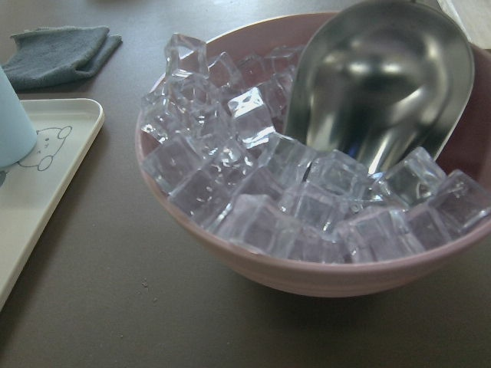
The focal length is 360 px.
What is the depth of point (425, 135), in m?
0.207
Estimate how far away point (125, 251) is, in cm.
25.9
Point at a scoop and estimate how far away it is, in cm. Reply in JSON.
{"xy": [406, 96], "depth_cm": 20.9}
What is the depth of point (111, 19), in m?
0.514
